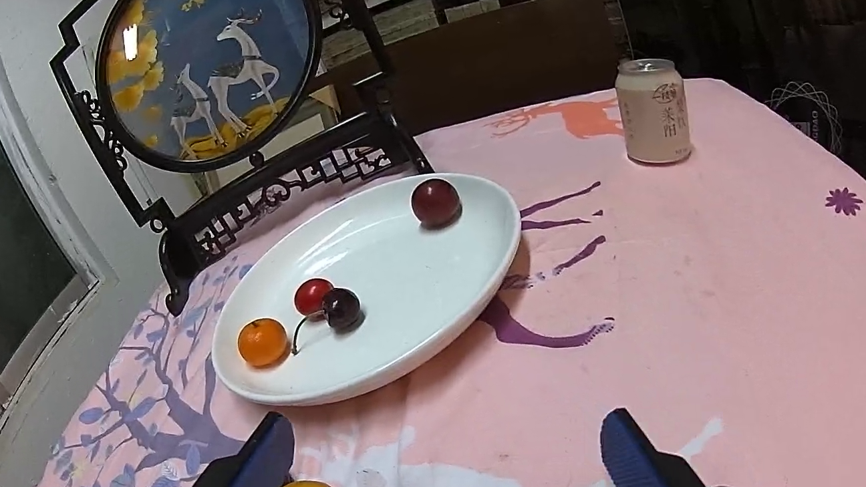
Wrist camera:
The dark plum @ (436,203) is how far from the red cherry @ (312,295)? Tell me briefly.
Roughly 0.126 metres.
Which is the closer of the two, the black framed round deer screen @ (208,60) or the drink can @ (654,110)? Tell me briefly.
The drink can, by the look of it.
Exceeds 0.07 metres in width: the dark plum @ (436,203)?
Nope.
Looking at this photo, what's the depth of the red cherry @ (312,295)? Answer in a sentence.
I'd estimate 0.296 metres.
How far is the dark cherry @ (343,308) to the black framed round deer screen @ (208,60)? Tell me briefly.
Roughly 0.384 metres in a straight line.
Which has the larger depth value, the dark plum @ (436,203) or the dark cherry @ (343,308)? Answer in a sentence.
The dark plum, it's more distant.
